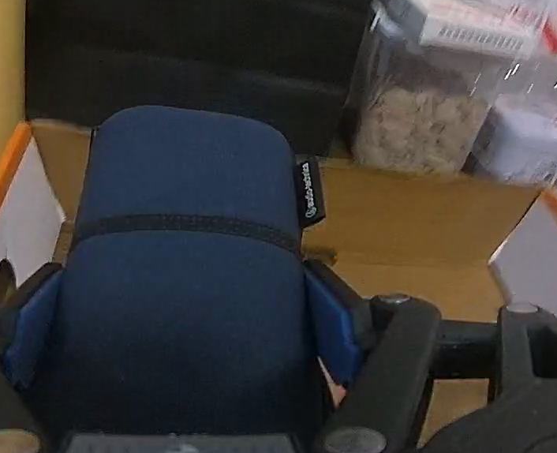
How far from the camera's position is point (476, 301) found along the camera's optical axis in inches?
14.52

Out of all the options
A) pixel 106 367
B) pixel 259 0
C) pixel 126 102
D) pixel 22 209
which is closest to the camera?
pixel 106 367

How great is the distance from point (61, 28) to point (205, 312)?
0.339 meters

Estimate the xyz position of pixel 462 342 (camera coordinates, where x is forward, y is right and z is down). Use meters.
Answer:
(0.104, 0.034, 0.022)

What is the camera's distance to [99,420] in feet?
0.374

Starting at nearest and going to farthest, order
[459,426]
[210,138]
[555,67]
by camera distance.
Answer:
[459,426]
[210,138]
[555,67]

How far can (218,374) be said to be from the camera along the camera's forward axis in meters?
0.122

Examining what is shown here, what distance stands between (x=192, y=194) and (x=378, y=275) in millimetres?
241

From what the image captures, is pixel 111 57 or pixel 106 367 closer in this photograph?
pixel 106 367

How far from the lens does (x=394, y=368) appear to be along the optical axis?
0.284 ft

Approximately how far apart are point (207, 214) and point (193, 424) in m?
0.053

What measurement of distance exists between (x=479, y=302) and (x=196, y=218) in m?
0.278

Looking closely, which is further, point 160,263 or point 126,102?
point 126,102

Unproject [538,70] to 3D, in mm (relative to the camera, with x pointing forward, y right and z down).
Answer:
(519, 257, -139)

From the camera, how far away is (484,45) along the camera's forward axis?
37.8 cm

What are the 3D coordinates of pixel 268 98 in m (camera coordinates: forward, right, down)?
(0.437, -0.007, -0.096)

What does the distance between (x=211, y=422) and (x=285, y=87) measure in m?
0.348

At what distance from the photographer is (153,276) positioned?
131mm

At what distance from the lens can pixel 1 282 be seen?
9.42 inches

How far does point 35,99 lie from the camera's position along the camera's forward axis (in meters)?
0.422

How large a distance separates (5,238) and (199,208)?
5.74 inches

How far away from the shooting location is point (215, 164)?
0.157m

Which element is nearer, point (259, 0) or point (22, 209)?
point (22, 209)
